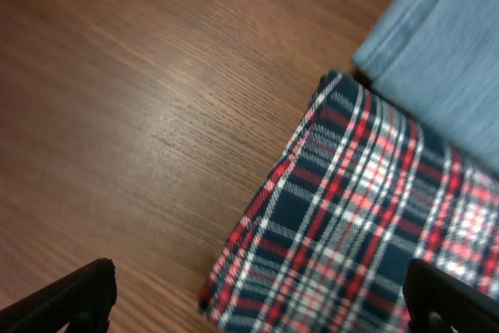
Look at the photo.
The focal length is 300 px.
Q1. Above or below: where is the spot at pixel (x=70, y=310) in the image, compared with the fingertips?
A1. Below

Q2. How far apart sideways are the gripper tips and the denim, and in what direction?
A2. 12.9 cm right

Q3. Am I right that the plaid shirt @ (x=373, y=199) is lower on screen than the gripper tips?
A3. No

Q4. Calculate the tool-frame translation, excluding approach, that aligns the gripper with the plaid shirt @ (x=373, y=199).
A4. 7.0 cm right, then 2.7 cm down

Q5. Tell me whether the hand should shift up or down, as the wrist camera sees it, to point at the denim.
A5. Up

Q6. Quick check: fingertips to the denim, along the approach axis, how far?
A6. Roughly 13.8 cm

